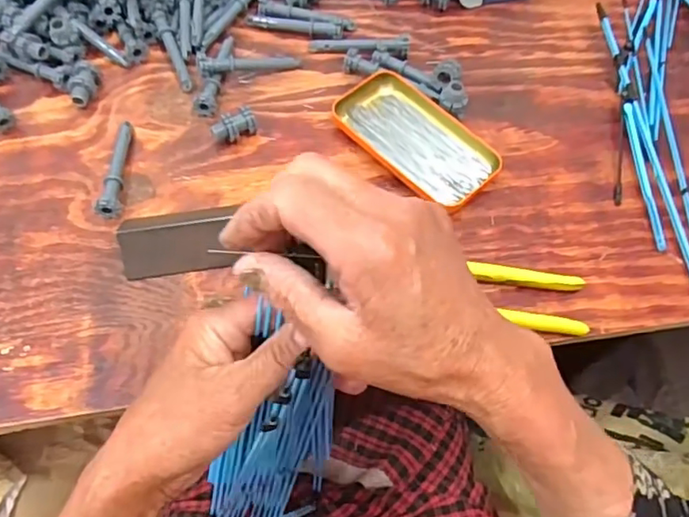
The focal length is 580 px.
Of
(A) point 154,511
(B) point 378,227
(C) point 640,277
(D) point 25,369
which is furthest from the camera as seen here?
(C) point 640,277

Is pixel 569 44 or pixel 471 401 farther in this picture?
pixel 569 44

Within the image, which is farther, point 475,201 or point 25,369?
point 475,201

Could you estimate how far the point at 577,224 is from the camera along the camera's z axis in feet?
1.58

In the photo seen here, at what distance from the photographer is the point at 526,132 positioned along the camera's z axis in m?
0.53

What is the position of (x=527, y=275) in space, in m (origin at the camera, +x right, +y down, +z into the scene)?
(0.140, 0.013, 0.445)

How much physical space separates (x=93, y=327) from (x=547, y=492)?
1.063ft

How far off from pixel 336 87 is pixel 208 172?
14.9 centimetres

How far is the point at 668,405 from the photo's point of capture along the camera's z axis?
108.1 cm

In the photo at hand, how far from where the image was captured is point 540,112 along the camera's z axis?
21.53 inches

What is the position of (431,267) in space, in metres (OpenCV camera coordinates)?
(0.036, 0.004, 0.242)

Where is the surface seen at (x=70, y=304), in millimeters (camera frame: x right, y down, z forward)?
(-205, 34, 432)

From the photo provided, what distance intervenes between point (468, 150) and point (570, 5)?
257mm

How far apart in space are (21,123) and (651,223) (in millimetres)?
547

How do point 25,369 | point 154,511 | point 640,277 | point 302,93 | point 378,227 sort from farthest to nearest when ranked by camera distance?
point 302,93, point 640,277, point 25,369, point 154,511, point 378,227

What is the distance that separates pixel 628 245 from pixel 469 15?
0.29 metres

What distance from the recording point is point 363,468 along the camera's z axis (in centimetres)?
60.5

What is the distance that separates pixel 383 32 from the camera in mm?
592

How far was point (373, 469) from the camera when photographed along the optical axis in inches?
23.05

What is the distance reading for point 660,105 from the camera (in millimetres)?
540

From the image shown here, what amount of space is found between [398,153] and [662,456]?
1.355ft

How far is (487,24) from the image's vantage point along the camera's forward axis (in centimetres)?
59.8

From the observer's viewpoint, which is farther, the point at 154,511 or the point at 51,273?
the point at 51,273
